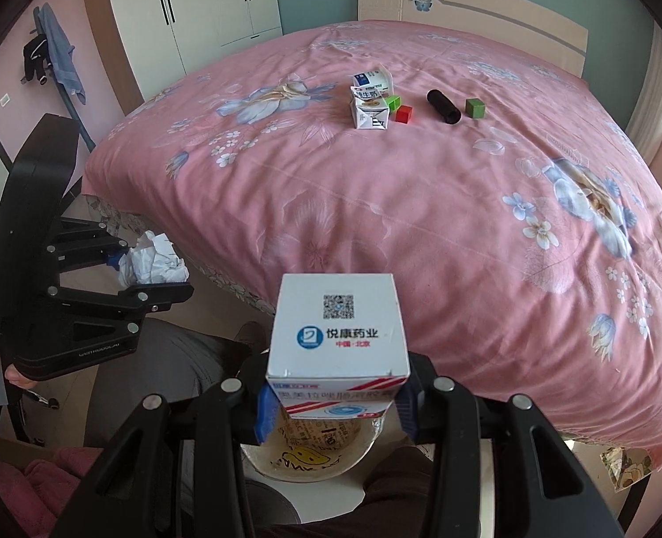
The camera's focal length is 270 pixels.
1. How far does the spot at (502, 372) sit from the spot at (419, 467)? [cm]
26.7
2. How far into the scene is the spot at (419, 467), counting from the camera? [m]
0.350
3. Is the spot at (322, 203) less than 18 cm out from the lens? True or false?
false
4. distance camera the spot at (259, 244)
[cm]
31.3
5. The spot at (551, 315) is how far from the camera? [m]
0.196
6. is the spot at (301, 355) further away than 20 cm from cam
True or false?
false
